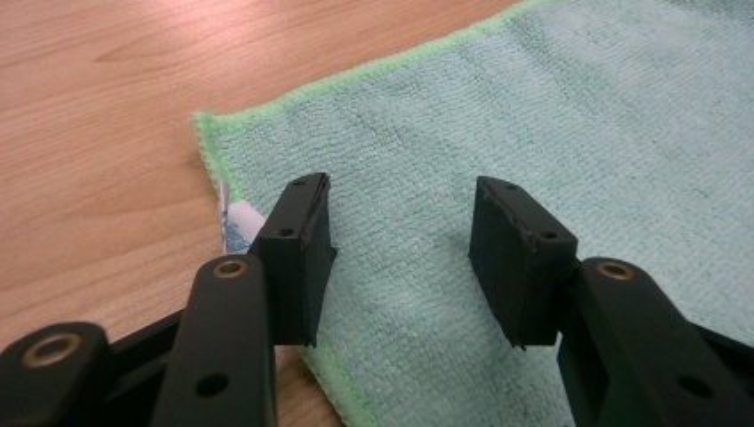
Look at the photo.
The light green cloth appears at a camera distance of 14.4 cm.
